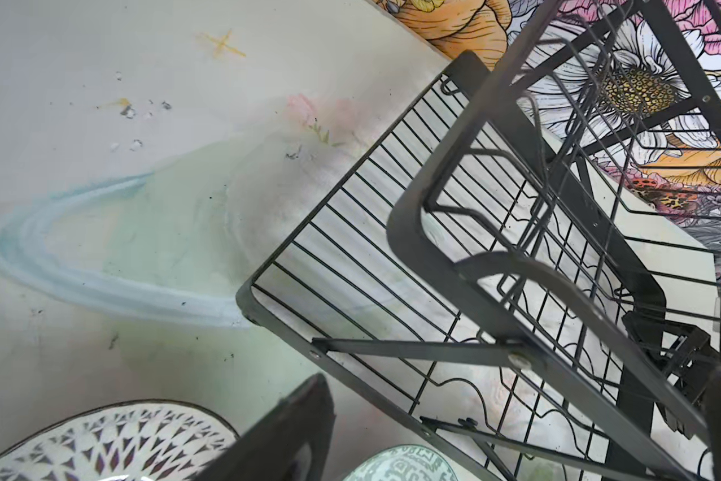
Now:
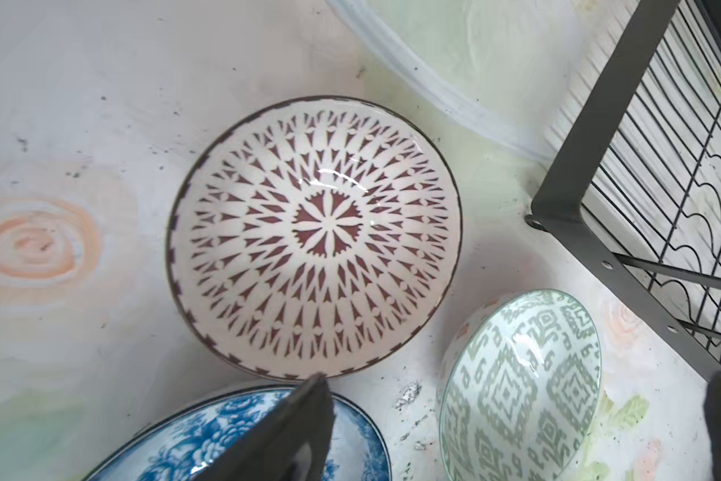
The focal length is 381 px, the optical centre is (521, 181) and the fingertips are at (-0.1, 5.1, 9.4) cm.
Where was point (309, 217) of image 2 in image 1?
out of view
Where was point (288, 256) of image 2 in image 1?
out of view
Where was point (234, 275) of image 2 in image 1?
out of view
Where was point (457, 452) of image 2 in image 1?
out of view
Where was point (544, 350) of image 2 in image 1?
out of view
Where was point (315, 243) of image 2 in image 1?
out of view
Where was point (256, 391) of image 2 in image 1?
out of view
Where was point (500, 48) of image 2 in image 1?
[280, 235]
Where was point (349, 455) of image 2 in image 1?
out of view
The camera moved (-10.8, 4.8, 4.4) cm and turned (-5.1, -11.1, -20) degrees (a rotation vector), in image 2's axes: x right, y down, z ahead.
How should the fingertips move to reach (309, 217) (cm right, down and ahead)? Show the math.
Match in image 1: out of view, so can't triangulate
Estimated depth ≈ 20.2 cm
Right of the camera = (x - centre x) * depth / focal length = (309 - 521) * 20.2 / 381 = -11.2 cm
Down from the camera = (y - centre y) * depth / focal length = (217 - 181) * 20.2 / 381 = 1.9 cm
From the fingertips = (right, down, depth) - fingertips = (-11.2, 1.9, 20.2) - (-0.1, 5.1, 9.4) = (-11.1, -3.2, 10.8) cm
Between the fingers? no
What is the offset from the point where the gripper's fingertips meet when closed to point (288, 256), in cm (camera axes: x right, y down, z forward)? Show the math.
Match in image 1: out of view, so can't triangulate
Estimated depth ≈ 19.5 cm
Right of the camera ≈ -11.9 cm
Down from the camera ≈ 3.6 cm
From the fingertips = (right, down, depth) - fingertips = (-11.9, 3.6, 19.5) - (-0.1, 5.1, 9.4) = (-11.8, -1.5, 10.1) cm
Between the fingers? no
